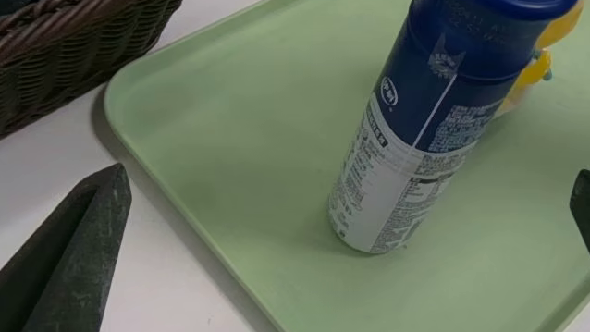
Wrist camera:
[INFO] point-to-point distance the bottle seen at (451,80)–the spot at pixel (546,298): 17.5 cm
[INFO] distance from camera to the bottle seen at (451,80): 20.5 cm
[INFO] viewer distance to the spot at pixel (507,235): 33.9 cm
